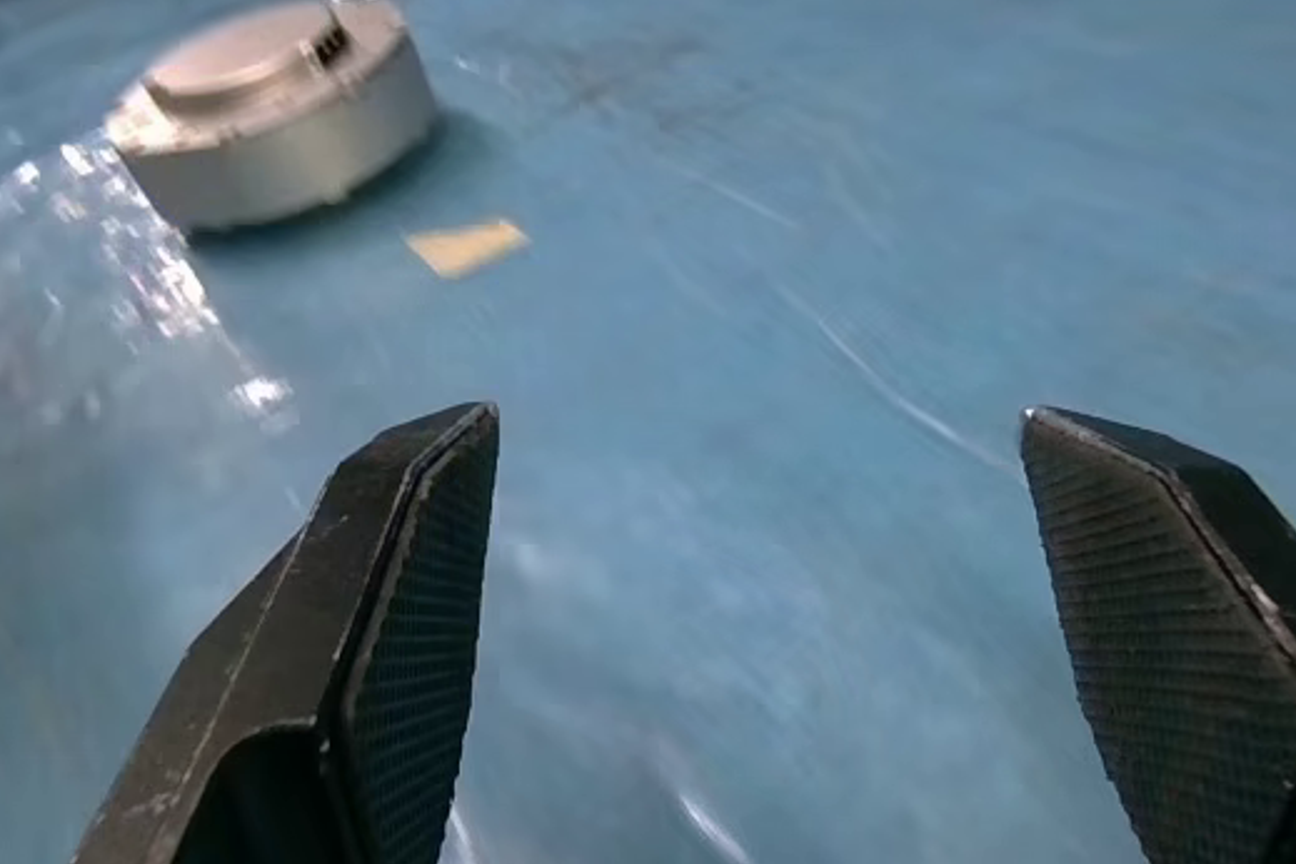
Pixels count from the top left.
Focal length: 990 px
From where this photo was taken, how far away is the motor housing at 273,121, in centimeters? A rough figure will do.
That's 28 cm.
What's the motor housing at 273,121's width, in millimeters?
95 mm wide.
